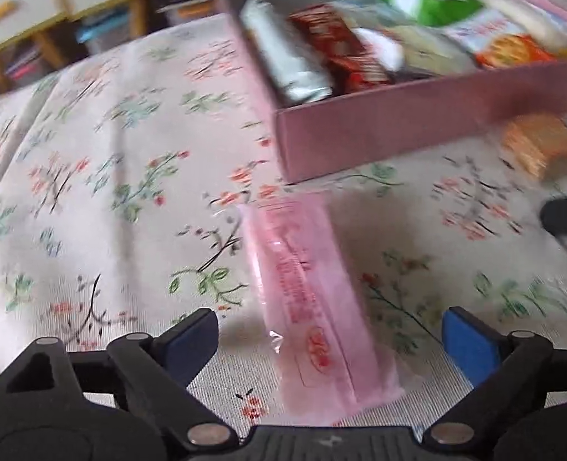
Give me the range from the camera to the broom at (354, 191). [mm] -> I don't see the broom anywhere in the frame.
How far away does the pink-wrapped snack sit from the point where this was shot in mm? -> 142 millimetres
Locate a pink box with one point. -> (444, 118)
